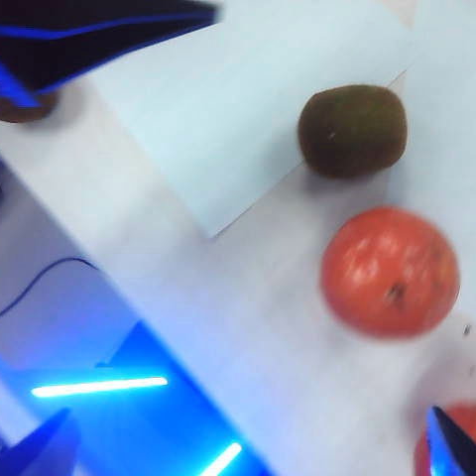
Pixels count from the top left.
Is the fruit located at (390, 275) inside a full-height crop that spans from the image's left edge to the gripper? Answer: No
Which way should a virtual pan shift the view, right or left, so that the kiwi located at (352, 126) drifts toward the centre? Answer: Right
